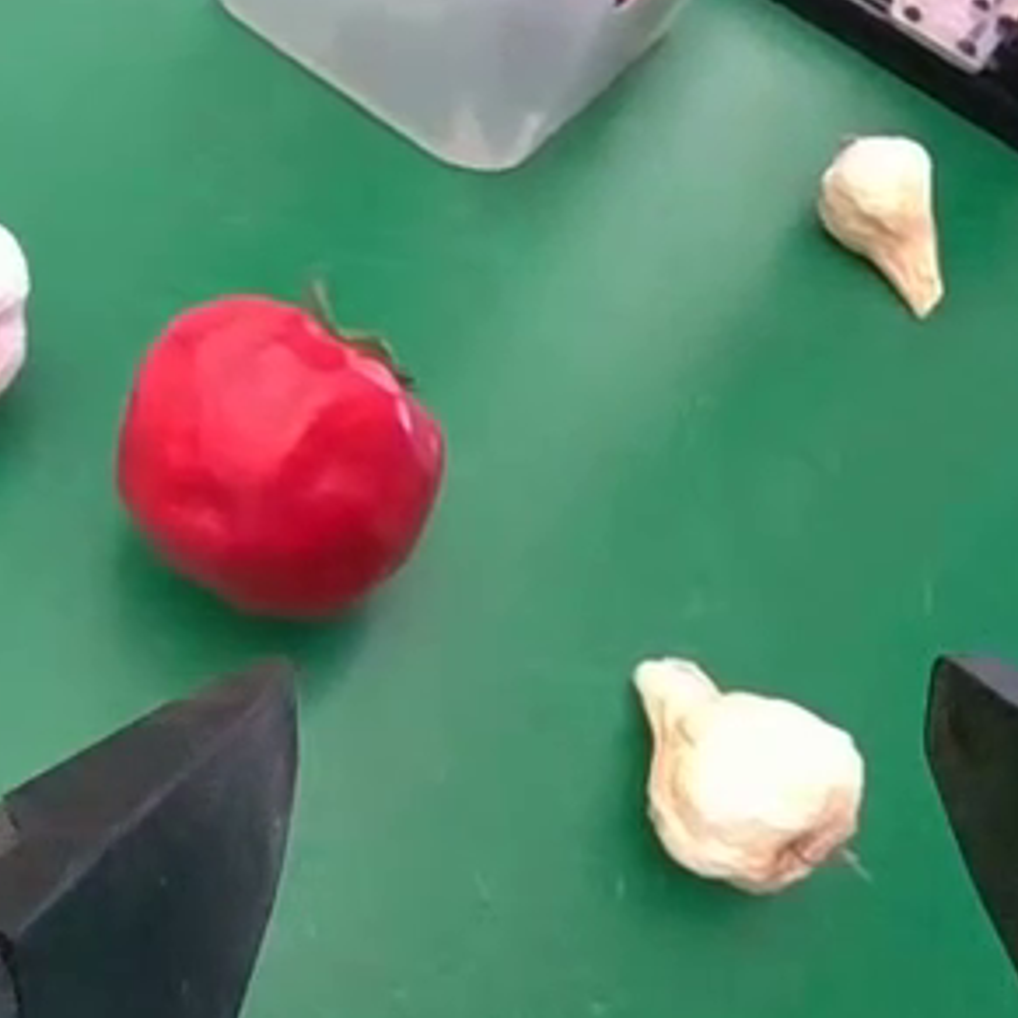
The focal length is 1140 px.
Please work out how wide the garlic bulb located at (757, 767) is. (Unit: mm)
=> 47 mm
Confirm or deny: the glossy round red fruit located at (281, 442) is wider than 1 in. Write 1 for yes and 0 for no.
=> 1
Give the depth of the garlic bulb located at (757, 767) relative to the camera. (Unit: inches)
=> 9.6 in
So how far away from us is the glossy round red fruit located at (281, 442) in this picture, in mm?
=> 221 mm
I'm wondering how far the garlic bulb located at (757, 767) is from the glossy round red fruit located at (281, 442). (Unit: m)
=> 0.121 m
